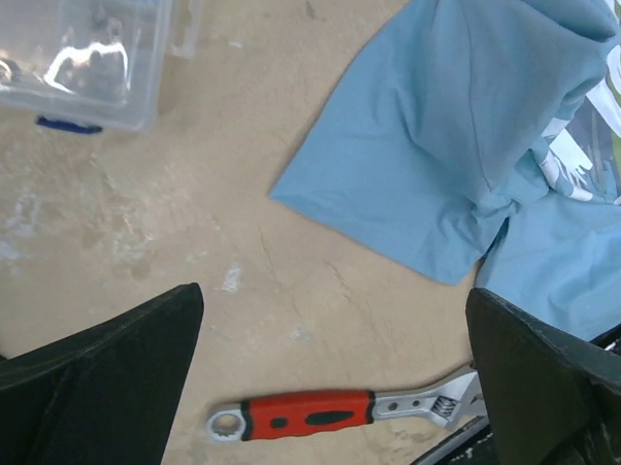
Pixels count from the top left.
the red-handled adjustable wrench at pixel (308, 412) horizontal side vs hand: left
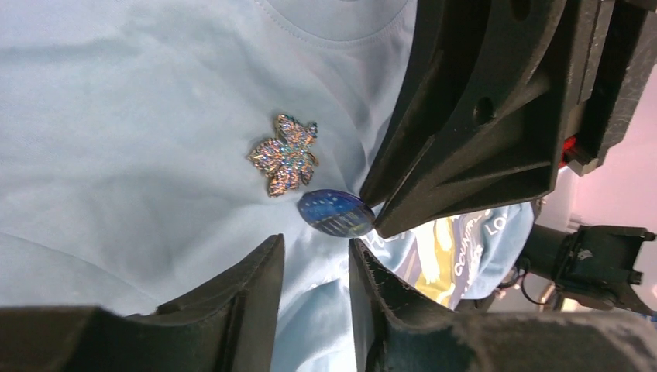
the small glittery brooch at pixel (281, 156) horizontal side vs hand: left
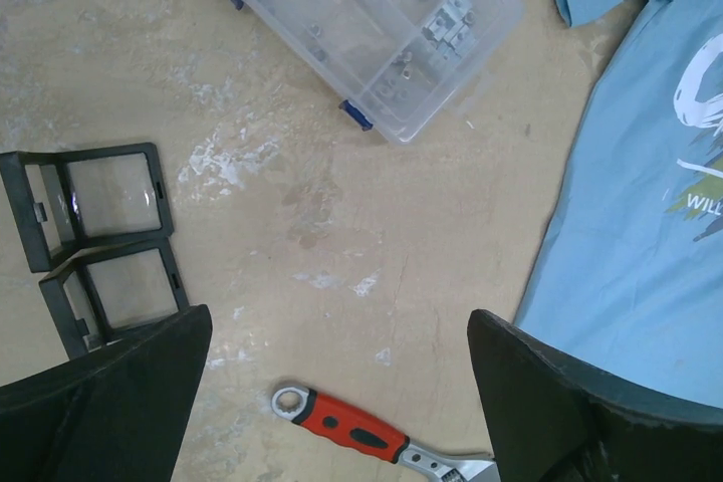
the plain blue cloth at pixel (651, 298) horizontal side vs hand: right
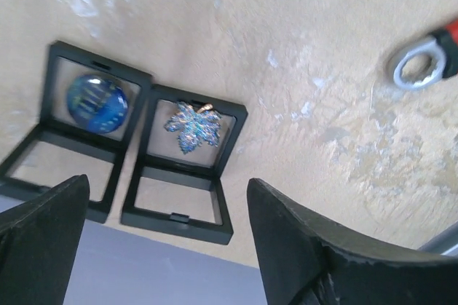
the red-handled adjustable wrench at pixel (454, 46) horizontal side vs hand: right
